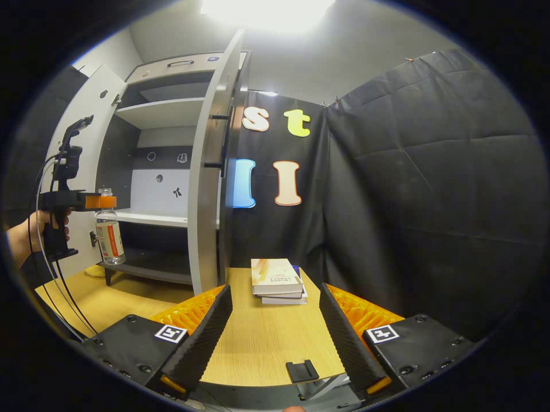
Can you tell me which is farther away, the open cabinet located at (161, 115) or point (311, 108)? point (311, 108)
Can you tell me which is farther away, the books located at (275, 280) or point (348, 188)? point (348, 188)
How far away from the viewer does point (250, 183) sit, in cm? 103.3 cm
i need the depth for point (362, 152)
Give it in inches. 35.3 in
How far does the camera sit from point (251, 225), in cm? 103.5 cm
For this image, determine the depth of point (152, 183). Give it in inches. 29.2 in
